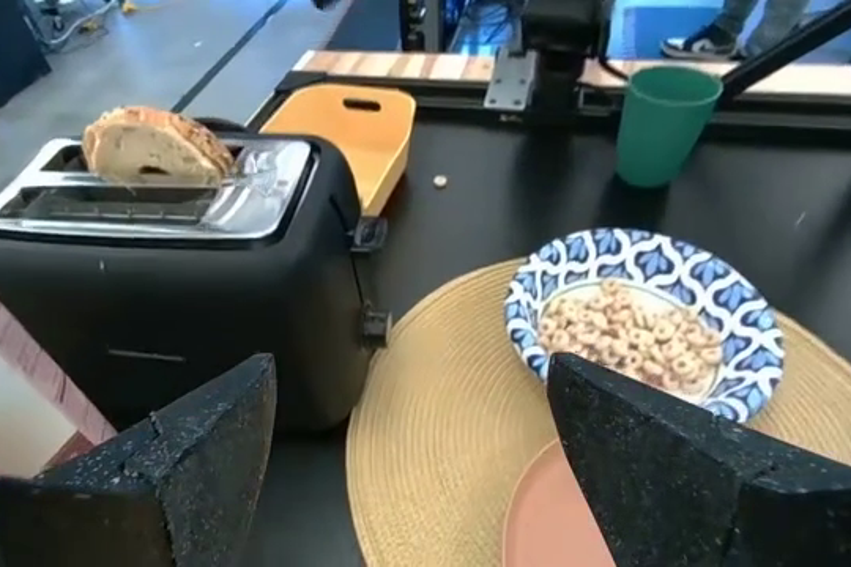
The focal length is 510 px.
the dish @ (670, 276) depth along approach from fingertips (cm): 30
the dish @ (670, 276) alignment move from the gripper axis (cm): right 24; down 8
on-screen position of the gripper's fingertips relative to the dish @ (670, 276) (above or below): below
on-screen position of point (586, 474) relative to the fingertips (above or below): below
